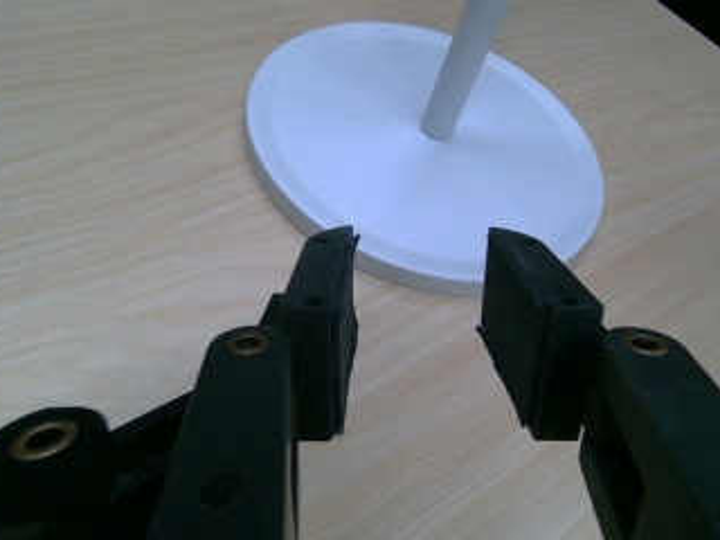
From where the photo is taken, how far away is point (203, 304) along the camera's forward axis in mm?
202

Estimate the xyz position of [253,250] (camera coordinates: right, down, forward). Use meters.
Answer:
(-0.047, -0.009, 0.222)

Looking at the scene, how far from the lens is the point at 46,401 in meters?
0.172

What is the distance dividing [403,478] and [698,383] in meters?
0.134

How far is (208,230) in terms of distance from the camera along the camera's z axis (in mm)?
223

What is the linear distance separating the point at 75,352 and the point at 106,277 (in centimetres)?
3.2

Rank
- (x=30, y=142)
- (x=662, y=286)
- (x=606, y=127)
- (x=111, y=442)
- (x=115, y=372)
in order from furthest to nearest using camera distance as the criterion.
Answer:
(x=606, y=127)
(x=662, y=286)
(x=30, y=142)
(x=115, y=372)
(x=111, y=442)

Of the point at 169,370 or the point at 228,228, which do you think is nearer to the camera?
the point at 169,370

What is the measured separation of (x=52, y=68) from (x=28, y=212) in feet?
0.318

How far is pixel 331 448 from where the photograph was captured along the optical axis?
18.0cm

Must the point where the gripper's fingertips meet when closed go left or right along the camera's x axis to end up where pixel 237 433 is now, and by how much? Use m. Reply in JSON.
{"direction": "left", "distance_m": 0.031}

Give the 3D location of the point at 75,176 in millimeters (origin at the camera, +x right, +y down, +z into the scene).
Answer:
(-127, -42, 226)

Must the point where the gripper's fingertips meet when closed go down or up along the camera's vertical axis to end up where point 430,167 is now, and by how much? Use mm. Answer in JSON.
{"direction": "up", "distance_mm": 57}

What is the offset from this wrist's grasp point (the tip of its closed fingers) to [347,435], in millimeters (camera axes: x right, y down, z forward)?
(-21, 60, 73)

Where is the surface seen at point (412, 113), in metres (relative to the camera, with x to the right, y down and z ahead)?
(0.031, -0.091, 0.283)

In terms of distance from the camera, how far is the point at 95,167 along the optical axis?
0.757ft

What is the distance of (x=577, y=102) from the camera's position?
34.8 centimetres

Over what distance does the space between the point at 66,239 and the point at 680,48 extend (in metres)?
0.525

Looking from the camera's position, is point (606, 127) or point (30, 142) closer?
point (30, 142)

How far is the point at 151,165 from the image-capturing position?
238mm

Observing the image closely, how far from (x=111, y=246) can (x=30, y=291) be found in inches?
1.30

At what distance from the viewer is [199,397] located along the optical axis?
0.210ft

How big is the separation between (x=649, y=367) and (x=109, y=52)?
1.007 feet

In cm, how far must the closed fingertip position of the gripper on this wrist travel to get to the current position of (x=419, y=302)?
11.4

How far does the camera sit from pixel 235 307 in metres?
0.204

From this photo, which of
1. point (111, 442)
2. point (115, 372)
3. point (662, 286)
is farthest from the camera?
point (662, 286)
